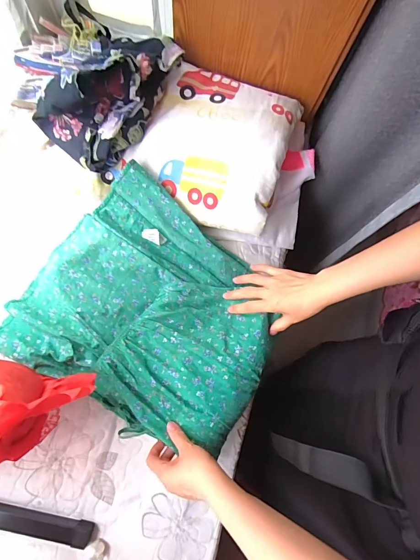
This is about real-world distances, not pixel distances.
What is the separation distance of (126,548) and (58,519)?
0.379 feet

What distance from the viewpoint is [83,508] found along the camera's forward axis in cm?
54.6

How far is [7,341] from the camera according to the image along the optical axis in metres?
0.556

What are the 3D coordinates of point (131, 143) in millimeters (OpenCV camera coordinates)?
(-131, -229, 573)

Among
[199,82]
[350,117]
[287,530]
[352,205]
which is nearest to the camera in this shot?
[287,530]

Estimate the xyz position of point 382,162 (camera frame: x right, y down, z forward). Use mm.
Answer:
(320, -218, 634)

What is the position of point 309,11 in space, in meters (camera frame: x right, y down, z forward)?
(0.144, -0.389, 0.495)

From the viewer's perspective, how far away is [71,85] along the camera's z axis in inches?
20.49

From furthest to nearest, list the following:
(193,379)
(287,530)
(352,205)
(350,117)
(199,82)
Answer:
(352,205)
(199,82)
(350,117)
(193,379)
(287,530)

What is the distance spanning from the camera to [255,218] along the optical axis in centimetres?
57.3

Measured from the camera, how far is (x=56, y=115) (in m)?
0.595

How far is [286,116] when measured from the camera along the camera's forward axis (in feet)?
1.970

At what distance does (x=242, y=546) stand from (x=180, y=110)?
2.078 ft

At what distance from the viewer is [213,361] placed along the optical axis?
0.525 m

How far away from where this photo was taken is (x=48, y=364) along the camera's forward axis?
1.816 ft

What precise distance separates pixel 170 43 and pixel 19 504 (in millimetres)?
794

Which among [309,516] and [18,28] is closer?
[309,516]

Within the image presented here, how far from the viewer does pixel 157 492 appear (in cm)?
54.7

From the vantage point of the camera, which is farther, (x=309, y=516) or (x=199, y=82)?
(x=199, y=82)

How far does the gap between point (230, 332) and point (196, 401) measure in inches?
4.64

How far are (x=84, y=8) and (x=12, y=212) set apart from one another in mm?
432

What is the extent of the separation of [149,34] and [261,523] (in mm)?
855
